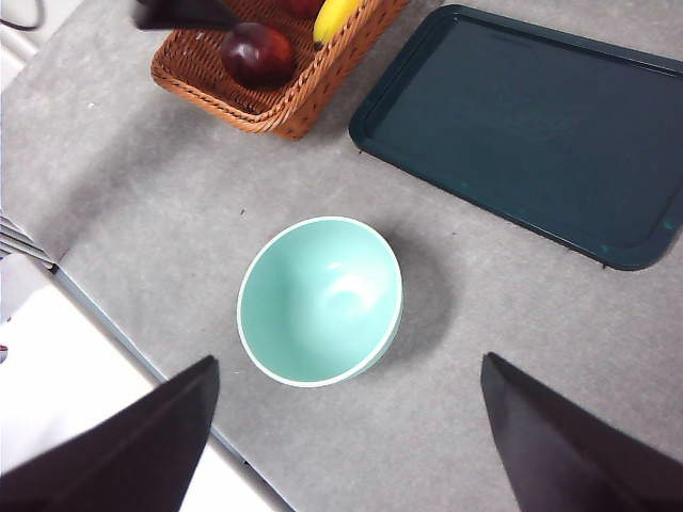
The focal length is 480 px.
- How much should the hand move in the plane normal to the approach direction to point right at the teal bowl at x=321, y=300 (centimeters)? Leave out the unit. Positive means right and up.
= (-2.3, -9.9)
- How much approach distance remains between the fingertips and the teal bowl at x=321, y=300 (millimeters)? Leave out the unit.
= 237
